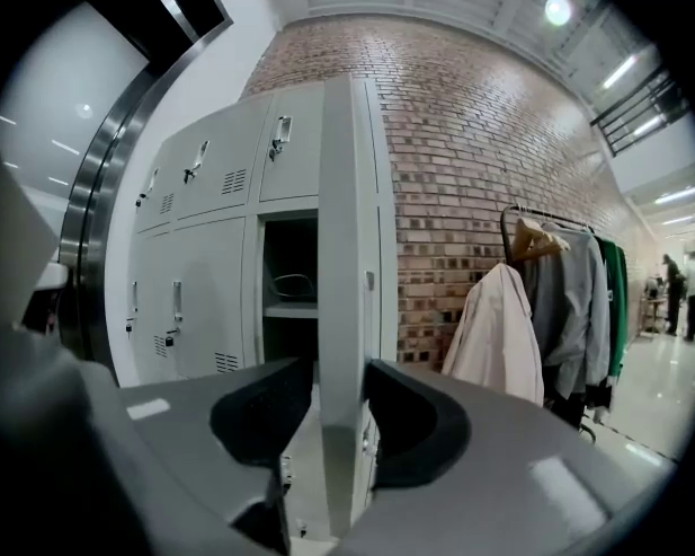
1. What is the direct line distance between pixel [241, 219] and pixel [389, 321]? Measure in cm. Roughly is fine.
36 cm
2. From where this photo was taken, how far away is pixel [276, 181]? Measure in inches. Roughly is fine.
12 in
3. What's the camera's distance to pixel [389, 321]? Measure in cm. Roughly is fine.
27 cm
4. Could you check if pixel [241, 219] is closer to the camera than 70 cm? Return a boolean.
true
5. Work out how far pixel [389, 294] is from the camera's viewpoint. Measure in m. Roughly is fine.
0.28 m
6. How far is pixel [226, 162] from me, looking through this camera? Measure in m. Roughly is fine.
0.32 m
